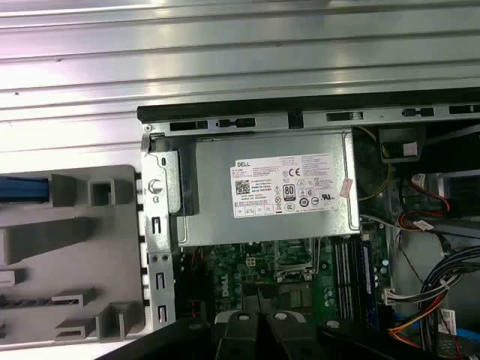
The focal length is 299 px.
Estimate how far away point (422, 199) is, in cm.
32.0
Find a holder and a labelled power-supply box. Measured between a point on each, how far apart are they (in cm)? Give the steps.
Holder: pixel (75, 248), depth ≈ 36.2 cm
Labelled power-supply box: pixel (277, 184), depth ≈ 22.0 cm
Difference across the image ≈ 24.3 cm
Depth difference = 36.2 - 22.0 = 14.2 cm
Distance = √(difference across the image² + depth difference²) = √(24.3² + 14.2²) = 28.1 cm
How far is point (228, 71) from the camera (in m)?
0.39
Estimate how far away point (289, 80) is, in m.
0.39
